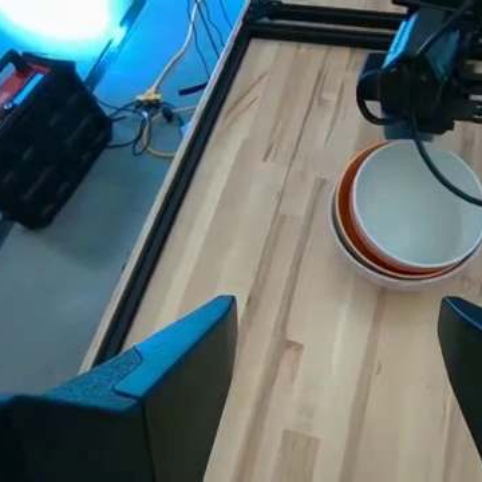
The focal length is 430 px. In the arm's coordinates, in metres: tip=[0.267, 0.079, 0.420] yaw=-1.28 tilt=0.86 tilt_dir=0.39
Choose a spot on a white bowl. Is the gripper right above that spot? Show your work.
White bowl: pixel (415, 212)
Going straight down, the gripper lands at: (353, 446)
Error right in the picture ≈ 0.089 m
Error up in the picture ≈ 0.239 m
Picture right, in the arm's axes = (cos(yaw), sin(yaw)) = (cos(-1.28), sin(-1.28)) = (0.287, -0.958)
Picture up, in the arm's axes = (-sin(yaw), cos(yaw)) = (0.958, 0.287)
Move = error right · picture right + error up · picture up = 0.089 · (0.287, -0.958) + 0.239 · (0.958, 0.287) = (0.255, -0.017) m
Goal = tip + move = (0.267, 0.079) + (0.255, -0.017) = (0.522, 0.062) m
Length of the move = √(0.255² + (-0.017)²) = 0.256 m
Lined up (within 0.02 m)? 0.256 ≥ 0.02, so no
